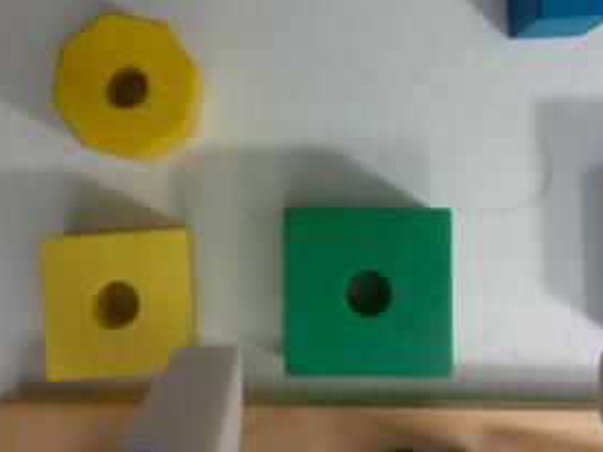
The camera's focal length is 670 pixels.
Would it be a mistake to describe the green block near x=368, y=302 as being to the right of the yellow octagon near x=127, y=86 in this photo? no
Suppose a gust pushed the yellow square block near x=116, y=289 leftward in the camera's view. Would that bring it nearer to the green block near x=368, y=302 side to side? no
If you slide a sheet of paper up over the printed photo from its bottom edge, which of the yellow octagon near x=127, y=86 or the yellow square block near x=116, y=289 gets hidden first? the yellow square block
